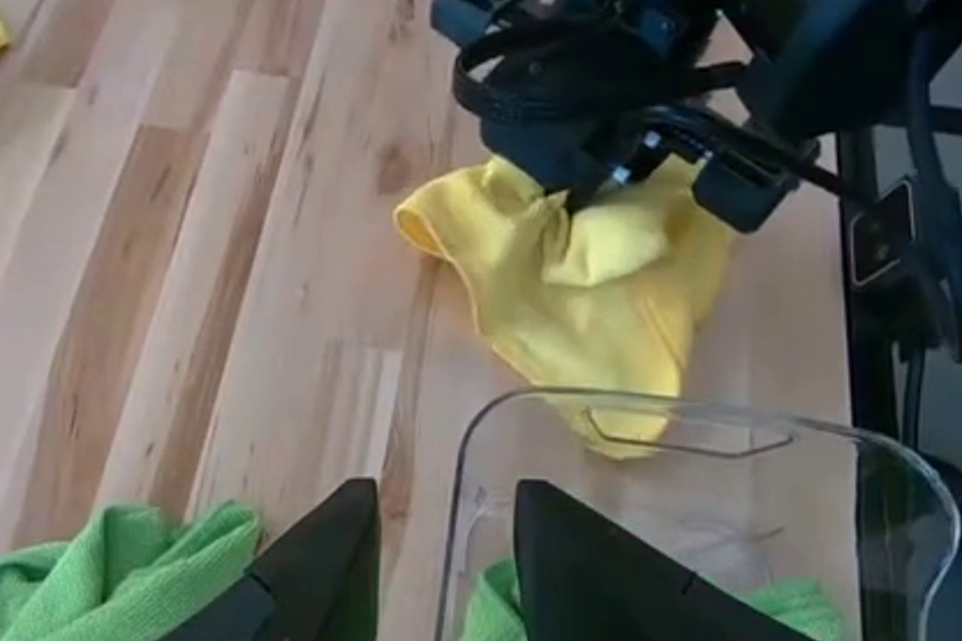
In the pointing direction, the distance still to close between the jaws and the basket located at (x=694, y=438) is 24.5 cm.
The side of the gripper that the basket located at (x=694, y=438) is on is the right.
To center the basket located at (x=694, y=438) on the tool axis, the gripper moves 14.2 cm to the right and 9.5 cm down.
